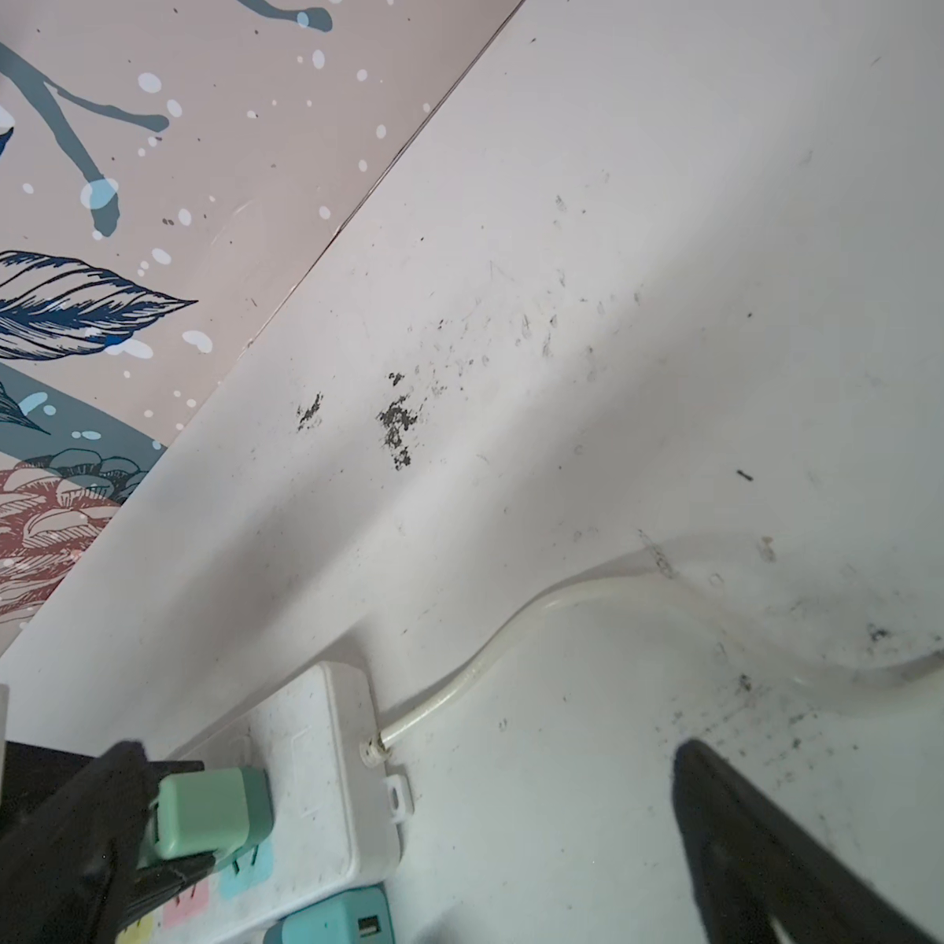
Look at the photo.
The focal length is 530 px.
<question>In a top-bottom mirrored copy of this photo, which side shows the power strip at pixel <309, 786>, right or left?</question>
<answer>left</answer>
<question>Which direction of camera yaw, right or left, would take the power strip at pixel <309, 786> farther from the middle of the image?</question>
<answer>right</answer>
